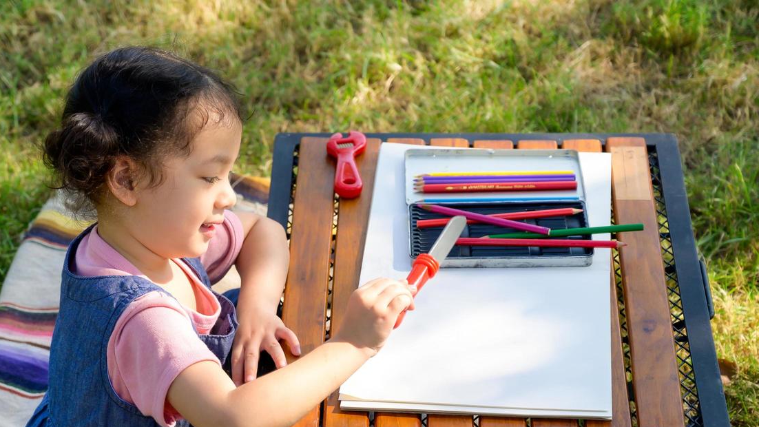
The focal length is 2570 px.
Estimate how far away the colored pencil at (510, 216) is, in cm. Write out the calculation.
Opposite edges: (416, 225), (582, 212)
True size across the view ≈ 18.7 cm
Apparent size = √((582 − 416)² + (225 − 212)²) = 167 px
Depth = focal length × true size / apparent size = 2570 × 18.7 / 167 = 287.8 cm
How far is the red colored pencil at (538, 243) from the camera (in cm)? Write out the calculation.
Opposite edges: (456, 241), (624, 243)
True size across the view ≈ 18.5 cm
Apparent size = √((624 − 456)² + (243 − 241)²) = 168 px
Depth = focal length × true size / apparent size = 2570 × 18.5 / 168 = 283.0 cm
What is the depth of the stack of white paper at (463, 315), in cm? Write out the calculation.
Opposite edges: (474, 148), (474, 415)
True size across the view ≈ 28.7 cm
Apparent size = 415 − 148 = 267 px
Depth = focal length × true size / apparent size = 2570 × 28.7 / 267 = 276.3 cm
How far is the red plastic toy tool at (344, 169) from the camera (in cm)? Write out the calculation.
Opposite edges: (351, 131), (345, 199)
True size across the view ≈ 8.0 cm
Apparent size = √((351 − 345)² + (199 − 131)²) = 68 px
Depth = focal length × true size / apparent size = 2570 × 8.0 / 68 = 302.4 cm
